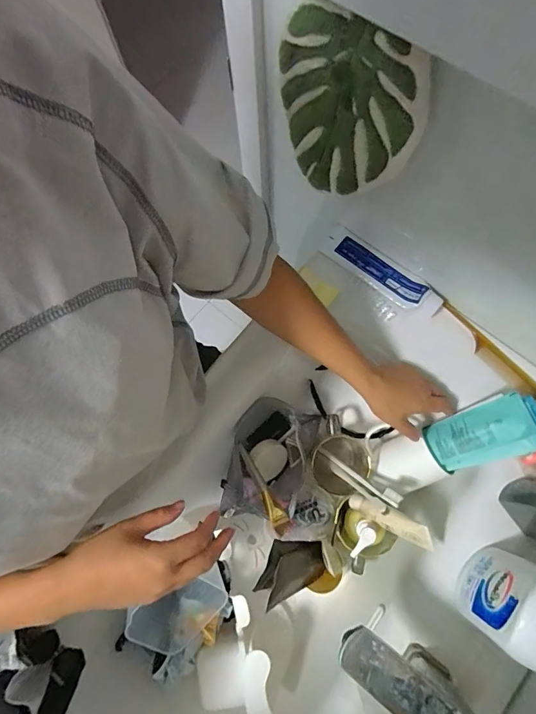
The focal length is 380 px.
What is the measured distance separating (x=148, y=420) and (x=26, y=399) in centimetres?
9.4

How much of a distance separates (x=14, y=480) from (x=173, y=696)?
0.469 meters

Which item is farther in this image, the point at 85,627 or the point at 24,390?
the point at 85,627

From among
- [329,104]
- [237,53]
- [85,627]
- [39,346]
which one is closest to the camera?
[39,346]

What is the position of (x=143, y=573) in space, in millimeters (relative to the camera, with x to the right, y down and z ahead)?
(-102, 178, 315)

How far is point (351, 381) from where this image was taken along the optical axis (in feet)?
1.510

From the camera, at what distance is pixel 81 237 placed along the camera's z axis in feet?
0.664

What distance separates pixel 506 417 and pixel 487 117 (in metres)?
0.345

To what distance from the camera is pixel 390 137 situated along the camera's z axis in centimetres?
36.9

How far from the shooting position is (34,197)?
0.180 metres

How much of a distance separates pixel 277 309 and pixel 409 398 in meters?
0.198

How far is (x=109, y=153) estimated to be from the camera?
210 millimetres

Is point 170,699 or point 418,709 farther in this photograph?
point 170,699

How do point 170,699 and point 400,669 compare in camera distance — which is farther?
point 170,699

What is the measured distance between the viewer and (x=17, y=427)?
0.205 metres

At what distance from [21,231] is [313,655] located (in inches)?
24.32

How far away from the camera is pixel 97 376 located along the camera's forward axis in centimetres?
23.1

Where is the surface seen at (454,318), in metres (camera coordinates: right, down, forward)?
(0.265, -0.055, 0.542)

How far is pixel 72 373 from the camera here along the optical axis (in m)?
0.220

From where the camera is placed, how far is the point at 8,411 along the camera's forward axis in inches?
7.85

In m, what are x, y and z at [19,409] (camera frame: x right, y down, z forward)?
(-0.132, 0.028, 0.204)

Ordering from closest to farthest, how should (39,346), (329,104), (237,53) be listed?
(39,346), (329,104), (237,53)

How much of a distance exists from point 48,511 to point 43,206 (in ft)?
0.613
